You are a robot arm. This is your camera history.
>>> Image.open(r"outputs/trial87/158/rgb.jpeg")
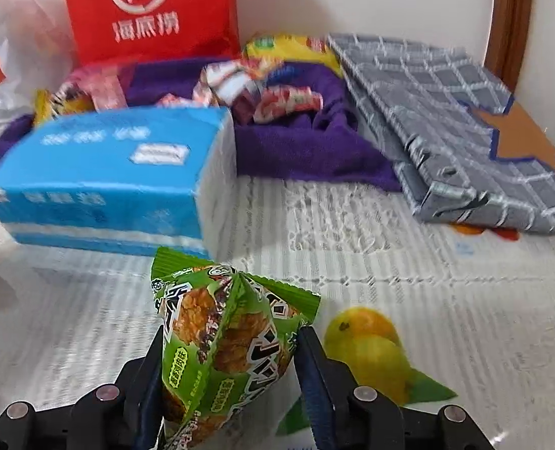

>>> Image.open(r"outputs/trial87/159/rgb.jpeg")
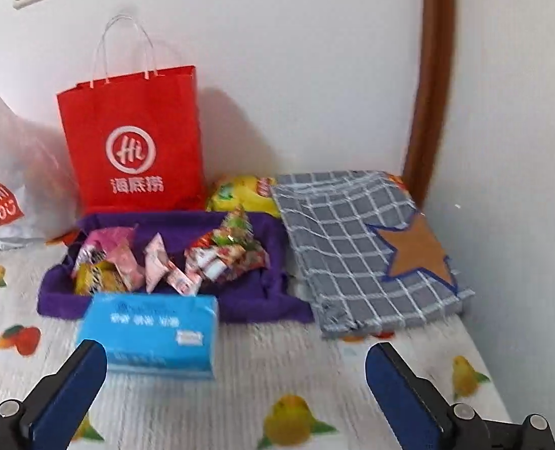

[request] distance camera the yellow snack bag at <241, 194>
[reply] 22.2 inches
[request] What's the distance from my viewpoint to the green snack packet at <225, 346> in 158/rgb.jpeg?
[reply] 3.1 inches
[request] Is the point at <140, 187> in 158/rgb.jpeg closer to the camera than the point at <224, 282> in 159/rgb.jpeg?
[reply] yes
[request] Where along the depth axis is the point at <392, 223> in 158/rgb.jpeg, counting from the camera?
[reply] 7.8 inches
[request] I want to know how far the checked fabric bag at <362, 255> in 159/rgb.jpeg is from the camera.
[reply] 18.8 inches
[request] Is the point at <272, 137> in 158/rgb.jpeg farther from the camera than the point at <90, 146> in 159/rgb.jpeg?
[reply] no
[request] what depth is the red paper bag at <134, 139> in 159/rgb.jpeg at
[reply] 17.5 inches
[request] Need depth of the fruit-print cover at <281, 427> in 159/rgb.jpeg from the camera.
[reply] 10.7 inches
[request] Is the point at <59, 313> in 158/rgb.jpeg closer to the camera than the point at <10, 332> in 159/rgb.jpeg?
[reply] yes
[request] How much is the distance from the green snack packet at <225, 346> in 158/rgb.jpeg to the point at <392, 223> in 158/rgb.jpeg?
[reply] 6.1 inches
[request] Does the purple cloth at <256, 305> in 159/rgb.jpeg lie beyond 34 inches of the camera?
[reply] no
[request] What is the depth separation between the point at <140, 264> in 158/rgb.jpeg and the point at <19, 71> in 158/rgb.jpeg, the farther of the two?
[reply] 5.0 inches
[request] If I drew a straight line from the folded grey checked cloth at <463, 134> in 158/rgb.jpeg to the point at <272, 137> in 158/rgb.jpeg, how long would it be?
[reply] 8.2 inches
